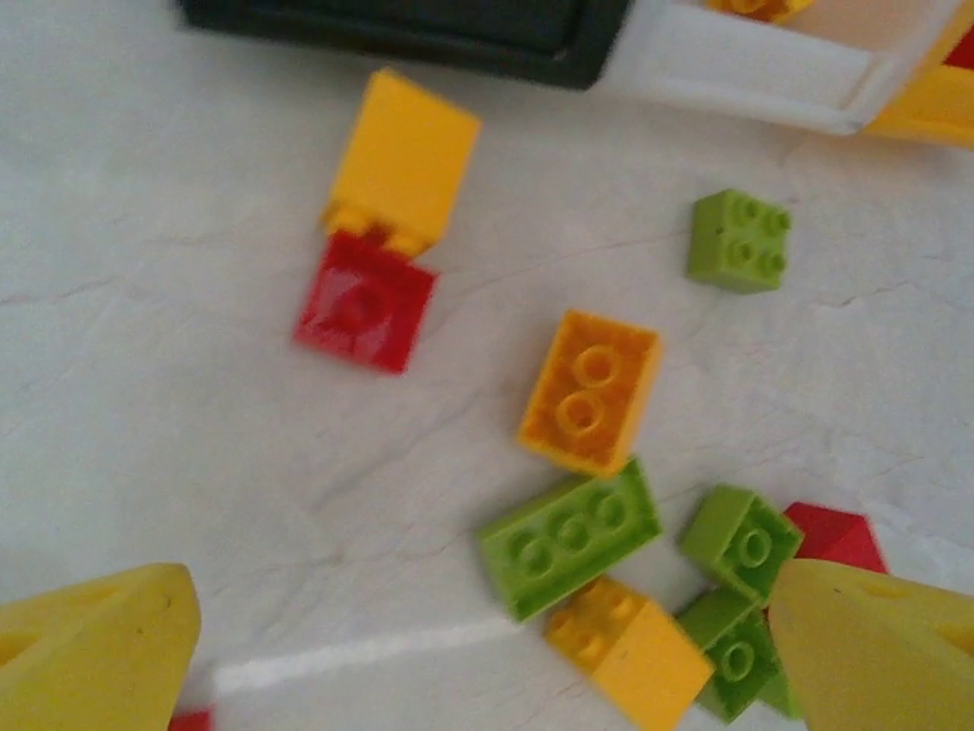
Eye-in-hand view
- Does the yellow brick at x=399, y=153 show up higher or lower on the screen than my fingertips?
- higher
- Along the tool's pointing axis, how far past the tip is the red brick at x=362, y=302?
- approx. 3 inches
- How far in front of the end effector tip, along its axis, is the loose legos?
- approx. 4 inches
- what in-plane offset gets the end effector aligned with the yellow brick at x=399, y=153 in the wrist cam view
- 1 inch left / 2 inches up
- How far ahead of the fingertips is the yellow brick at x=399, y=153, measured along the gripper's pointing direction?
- approx. 4 inches
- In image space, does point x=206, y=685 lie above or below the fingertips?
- below
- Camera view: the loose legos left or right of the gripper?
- right
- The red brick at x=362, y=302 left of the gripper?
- yes
